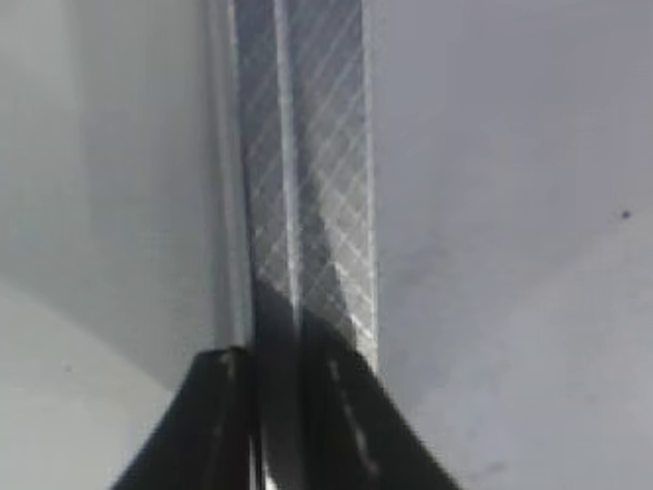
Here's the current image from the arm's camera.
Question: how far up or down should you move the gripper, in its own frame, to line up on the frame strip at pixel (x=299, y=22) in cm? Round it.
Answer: 5 cm up

